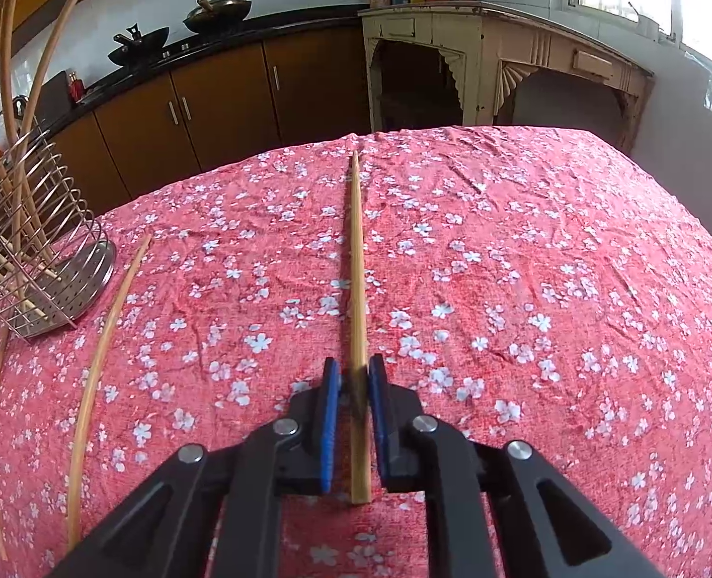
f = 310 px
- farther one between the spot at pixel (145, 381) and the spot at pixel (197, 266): The spot at pixel (197, 266)
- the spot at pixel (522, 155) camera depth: 26.5 centimeters
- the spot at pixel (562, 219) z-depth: 19.4 centimeters
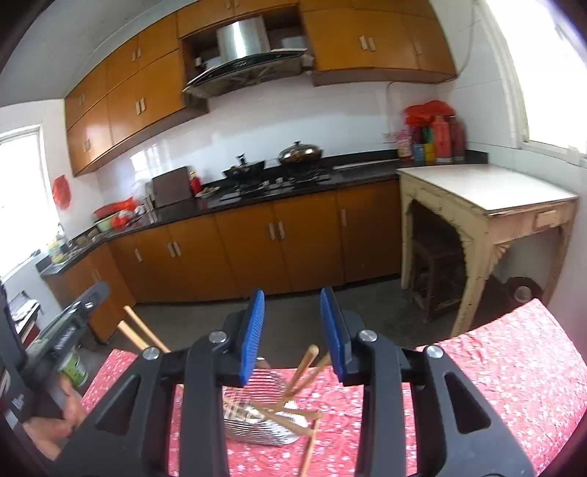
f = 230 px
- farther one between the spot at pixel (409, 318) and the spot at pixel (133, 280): The spot at pixel (133, 280)
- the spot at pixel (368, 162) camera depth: 163.6 centimeters
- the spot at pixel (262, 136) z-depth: 163.3 centimeters
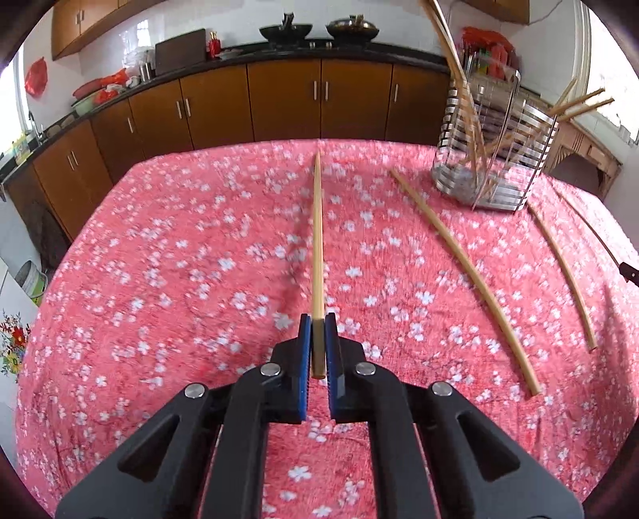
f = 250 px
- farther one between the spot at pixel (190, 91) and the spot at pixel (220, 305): The spot at pixel (190, 91)
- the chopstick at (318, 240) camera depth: 16.6 centimeters
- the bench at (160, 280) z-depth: 15.9 centimeters
